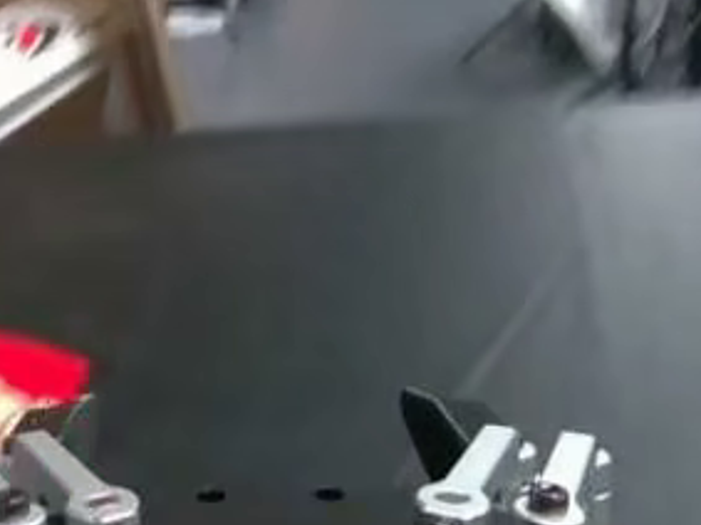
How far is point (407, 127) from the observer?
2.068ft

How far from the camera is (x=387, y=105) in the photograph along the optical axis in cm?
317.9

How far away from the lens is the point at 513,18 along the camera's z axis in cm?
389.1

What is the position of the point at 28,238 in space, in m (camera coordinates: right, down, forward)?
(-0.225, -0.016, 0.543)

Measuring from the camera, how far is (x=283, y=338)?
16.18 inches

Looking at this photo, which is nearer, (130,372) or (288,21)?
(130,372)

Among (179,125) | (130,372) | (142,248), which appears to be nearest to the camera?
(130,372)

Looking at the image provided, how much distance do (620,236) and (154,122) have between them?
992mm

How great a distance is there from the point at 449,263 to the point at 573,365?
4.08 inches

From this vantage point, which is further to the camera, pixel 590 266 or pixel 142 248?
pixel 142 248

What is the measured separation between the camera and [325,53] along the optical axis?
12.934 feet

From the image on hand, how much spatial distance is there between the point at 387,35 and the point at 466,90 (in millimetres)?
1018

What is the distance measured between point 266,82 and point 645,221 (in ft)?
10.966

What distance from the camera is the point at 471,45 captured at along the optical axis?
3.713 m

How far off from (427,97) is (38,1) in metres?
2.140

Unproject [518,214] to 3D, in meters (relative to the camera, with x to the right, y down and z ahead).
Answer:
(0.095, -0.029, 0.495)

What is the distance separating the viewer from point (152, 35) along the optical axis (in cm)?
114.3

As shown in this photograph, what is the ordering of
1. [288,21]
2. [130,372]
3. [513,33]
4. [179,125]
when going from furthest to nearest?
1. [288,21]
2. [513,33]
3. [179,125]
4. [130,372]

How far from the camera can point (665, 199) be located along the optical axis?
1.606 feet

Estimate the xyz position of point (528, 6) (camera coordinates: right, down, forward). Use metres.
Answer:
(0.809, -1.193, 3.899)

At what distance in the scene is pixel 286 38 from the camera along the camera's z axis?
168.70 inches

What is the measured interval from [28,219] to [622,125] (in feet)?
1.389

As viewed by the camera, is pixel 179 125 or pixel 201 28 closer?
pixel 179 125
